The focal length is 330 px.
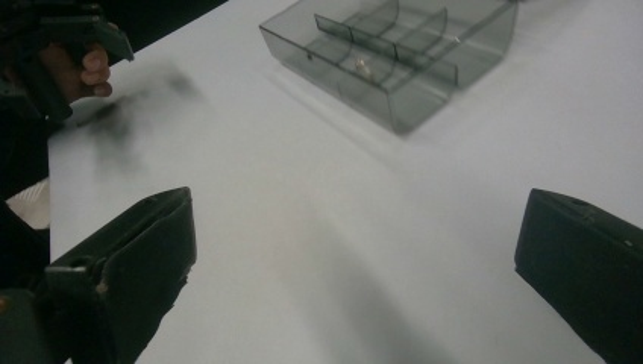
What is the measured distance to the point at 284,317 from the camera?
0.588 ft

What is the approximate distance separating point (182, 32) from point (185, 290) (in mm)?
416

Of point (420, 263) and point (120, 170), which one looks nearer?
point (420, 263)

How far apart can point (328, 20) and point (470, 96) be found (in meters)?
0.181

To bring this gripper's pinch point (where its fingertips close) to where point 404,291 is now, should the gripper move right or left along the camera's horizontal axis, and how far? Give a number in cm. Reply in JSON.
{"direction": "right", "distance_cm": 3.4}

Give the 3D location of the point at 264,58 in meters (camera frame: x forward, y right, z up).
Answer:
(0.363, -0.061, 0.138)

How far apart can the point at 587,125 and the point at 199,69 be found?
37.7 centimetres

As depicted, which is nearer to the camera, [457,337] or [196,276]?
[457,337]

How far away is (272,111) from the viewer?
0.298 metres

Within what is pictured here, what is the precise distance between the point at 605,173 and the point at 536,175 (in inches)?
1.29

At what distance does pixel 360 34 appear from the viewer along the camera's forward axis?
0.311m

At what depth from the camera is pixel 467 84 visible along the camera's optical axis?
246 mm

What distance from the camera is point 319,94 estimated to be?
294 millimetres

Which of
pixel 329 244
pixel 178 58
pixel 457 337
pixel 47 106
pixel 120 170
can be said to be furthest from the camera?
pixel 178 58

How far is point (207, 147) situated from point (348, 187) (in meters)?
0.144

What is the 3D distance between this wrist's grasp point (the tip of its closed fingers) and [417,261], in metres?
0.085

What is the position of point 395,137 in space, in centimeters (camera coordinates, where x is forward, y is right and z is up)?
(23.7, 5.4, 3.3)

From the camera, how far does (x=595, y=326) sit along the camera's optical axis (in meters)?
0.067

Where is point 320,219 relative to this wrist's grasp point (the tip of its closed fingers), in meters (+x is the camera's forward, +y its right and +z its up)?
(0.100, -0.009, -0.015)

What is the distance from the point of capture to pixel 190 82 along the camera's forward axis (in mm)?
380

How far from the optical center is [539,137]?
7.97 inches

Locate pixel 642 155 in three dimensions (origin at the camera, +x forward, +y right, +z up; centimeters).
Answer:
(17.7, 17.4, 1.5)

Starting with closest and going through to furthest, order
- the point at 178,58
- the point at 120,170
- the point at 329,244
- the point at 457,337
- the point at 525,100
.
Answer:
the point at 457,337, the point at 329,244, the point at 525,100, the point at 120,170, the point at 178,58

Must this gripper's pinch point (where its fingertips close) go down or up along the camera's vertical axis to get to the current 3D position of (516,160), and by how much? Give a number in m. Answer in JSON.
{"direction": "up", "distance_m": 0.022}

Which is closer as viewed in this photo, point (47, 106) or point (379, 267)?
point (379, 267)

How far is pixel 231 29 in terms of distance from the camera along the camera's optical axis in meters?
0.440

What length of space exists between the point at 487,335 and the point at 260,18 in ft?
1.419
